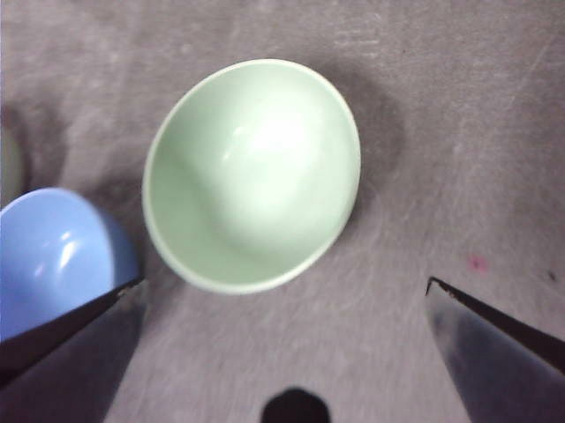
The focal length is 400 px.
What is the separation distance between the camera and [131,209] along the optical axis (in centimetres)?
32.2

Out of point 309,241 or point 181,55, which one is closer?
point 309,241

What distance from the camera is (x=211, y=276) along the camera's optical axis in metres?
0.228

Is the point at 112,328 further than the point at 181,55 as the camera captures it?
No

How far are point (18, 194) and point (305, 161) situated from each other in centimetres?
27.7

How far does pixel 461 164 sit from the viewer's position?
24.2 cm

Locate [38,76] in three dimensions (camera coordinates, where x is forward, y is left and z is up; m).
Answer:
(0.389, 0.245, 0.131)

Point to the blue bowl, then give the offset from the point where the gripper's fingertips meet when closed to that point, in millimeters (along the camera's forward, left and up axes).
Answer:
[58, 256], offset (196, 190, -12)

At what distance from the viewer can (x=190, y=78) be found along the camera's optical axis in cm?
32.4

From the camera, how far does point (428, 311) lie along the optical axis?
0.107 meters

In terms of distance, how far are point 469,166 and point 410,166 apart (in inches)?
1.31

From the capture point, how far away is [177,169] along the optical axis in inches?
10.05

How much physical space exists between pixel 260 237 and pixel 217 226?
3.2 centimetres

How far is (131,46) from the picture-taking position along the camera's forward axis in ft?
1.161

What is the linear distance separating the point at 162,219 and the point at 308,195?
9.3 centimetres

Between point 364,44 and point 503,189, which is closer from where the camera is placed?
point 503,189

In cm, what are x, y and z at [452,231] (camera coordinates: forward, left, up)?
(23.7, -9.7, -1.3)

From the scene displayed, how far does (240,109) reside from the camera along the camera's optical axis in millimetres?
261
